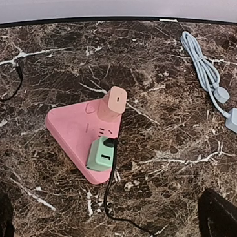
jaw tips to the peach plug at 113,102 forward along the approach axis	22.5 centimetres
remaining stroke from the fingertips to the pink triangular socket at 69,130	20.6 centimetres
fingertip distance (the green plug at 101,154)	18.5 centimetres
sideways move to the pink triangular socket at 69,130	5.0 centimetres left
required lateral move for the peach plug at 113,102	right
